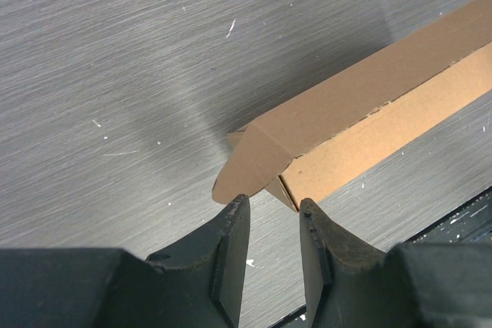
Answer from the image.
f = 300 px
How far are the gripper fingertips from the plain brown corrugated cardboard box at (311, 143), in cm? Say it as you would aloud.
Three centimetres
